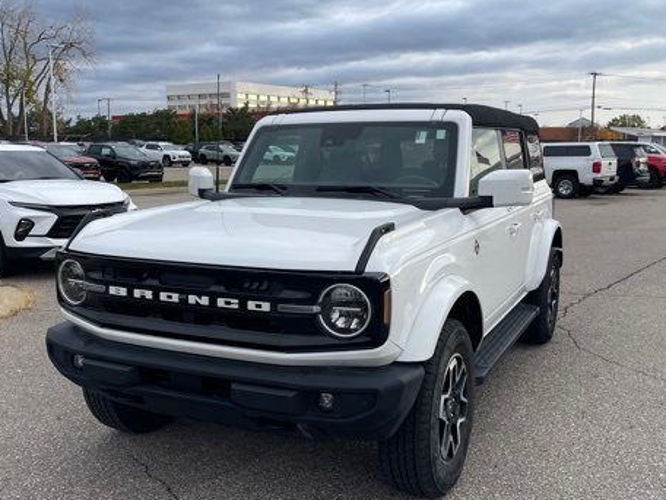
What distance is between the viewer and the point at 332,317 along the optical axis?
3022 mm

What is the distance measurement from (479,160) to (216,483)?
8.00 ft

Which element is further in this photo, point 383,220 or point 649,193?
point 649,193

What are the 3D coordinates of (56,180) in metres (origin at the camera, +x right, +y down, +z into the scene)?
(-3.61, -0.90, 9.78)

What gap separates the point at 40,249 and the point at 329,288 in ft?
21.4

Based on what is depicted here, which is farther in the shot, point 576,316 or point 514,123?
point 576,316

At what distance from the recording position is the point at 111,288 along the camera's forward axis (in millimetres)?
3444

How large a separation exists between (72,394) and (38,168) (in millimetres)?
5959

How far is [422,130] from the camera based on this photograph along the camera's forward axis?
452cm

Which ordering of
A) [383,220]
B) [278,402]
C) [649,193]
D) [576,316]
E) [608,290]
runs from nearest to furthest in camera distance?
[278,402], [383,220], [576,316], [608,290], [649,193]

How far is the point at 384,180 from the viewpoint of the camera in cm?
440

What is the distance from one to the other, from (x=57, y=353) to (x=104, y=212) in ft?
2.99

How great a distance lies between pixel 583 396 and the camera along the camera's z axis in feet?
16.4

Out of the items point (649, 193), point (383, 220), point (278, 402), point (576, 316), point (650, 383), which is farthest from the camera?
point (649, 193)

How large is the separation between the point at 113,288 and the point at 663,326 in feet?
17.8

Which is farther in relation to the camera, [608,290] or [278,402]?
[608,290]

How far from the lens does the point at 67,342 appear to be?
3.54 metres

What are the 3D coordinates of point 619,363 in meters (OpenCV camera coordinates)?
(2.20, 0.87, 5.82)

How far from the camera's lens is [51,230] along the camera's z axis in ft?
28.6

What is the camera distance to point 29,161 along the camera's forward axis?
33.4 feet

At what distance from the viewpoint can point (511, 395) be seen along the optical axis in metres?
5.02

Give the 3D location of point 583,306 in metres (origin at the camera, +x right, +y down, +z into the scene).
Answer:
(2.61, 0.59, 7.91)

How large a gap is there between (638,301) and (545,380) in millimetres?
3346
